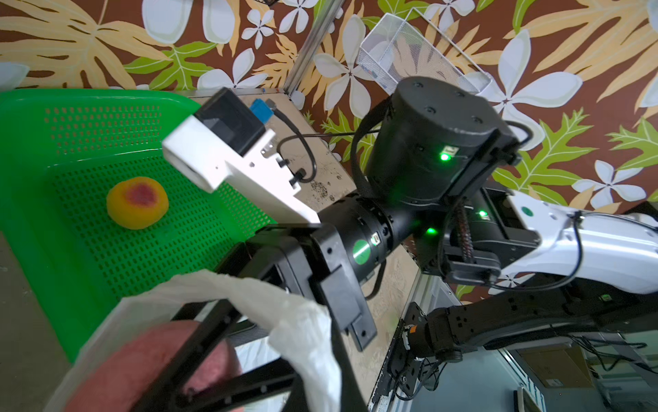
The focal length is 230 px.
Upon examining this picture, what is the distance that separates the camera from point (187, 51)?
499 mm

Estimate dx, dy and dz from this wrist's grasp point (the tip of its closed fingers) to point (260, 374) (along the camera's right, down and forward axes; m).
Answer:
(-0.028, 0.018, 0.002)

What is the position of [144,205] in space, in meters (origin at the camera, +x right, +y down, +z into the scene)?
(-0.249, 0.004, 0.315)

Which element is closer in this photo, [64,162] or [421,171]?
[421,171]

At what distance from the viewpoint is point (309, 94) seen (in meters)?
0.833

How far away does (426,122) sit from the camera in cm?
11.9

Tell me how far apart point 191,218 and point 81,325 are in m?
0.208

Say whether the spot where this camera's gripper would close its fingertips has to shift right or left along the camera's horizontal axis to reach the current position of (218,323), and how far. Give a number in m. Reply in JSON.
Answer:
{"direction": "left", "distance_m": 0.044}

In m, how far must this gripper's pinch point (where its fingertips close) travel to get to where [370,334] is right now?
0.036

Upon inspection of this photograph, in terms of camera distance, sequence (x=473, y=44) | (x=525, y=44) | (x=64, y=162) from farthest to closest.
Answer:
(x=473, y=44), (x=525, y=44), (x=64, y=162)

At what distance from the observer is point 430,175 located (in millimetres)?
138

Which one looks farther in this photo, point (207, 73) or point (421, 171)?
point (207, 73)

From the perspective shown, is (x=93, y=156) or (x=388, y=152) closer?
(x=388, y=152)

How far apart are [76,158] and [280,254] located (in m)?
0.426

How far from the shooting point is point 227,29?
0.523 metres

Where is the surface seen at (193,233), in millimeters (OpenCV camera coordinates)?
(-226, 50, 392)

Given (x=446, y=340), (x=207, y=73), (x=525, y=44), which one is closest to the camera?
(x=446, y=340)

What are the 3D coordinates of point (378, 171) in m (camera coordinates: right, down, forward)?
(0.036, -0.020, 0.159)

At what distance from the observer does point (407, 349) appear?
1.716 feet

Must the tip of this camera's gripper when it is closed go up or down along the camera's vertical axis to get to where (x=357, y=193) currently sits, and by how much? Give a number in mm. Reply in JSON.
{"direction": "up", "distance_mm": 57}

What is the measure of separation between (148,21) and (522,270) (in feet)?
2.083

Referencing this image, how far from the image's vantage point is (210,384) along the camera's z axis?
94 mm

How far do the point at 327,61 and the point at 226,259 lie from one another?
2.513 ft

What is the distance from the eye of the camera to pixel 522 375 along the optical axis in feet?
2.514

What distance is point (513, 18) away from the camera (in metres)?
0.484

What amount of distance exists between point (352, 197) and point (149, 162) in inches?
15.96

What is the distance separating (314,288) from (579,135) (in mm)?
681
